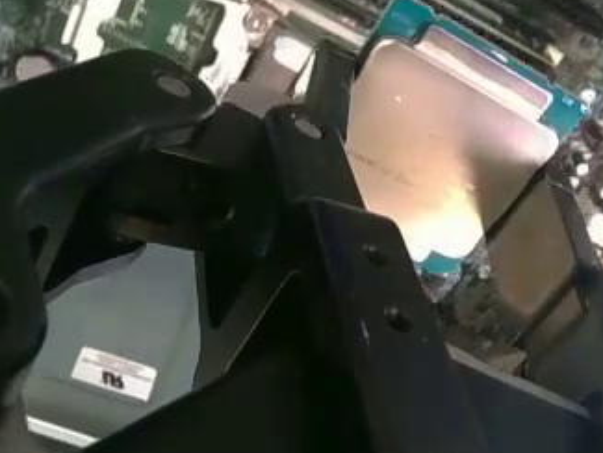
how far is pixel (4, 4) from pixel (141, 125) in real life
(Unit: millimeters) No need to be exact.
It's about 280 mm.

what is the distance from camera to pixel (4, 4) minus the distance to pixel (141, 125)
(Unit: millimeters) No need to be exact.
It's 242 mm farther away.

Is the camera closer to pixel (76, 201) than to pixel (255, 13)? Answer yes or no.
Yes.

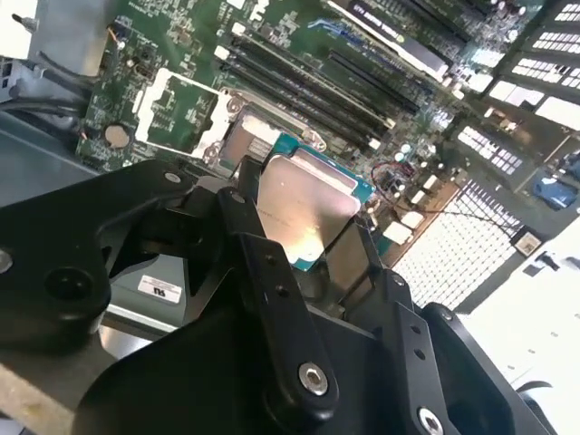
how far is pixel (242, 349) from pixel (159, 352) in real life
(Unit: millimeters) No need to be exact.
It's about 16 mm.

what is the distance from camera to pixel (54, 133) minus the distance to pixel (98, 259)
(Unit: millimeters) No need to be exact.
It's 258 mm farther away.

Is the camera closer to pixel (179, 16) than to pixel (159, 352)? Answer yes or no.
No.

